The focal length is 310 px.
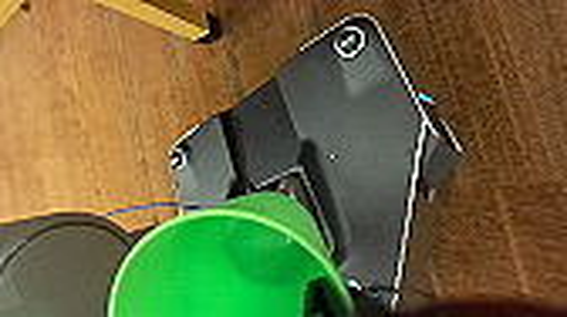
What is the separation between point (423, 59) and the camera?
749 mm

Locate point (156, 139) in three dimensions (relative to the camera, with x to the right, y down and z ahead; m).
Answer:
(-0.552, -0.082, 1.340)

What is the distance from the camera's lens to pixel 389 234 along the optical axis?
0.503m

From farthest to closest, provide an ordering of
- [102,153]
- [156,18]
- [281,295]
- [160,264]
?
[102,153]
[156,18]
[281,295]
[160,264]

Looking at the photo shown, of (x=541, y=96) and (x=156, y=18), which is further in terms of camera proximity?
(x=156, y=18)

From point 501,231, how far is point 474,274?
0.419 ft

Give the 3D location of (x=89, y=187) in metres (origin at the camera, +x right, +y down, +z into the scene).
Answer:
(-1.083, 0.162, 1.708)

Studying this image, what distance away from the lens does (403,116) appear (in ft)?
1.661

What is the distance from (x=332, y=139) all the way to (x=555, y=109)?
484mm

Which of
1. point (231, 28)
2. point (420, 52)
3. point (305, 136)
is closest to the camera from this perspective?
point (305, 136)

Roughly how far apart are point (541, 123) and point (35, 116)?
255.4 cm

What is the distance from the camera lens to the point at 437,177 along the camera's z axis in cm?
52.7

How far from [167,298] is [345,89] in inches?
19.41

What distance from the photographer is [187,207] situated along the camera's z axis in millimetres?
801

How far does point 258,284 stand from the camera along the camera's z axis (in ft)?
0.585

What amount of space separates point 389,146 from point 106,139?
1.509 meters

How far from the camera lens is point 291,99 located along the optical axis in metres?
0.634

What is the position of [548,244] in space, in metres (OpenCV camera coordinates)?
(0.580, 0.189, 0.663)

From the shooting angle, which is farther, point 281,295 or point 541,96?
point 541,96

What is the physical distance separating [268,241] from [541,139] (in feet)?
2.417

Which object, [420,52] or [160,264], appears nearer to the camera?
[160,264]

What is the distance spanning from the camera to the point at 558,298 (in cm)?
66.1

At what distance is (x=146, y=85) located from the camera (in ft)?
4.397
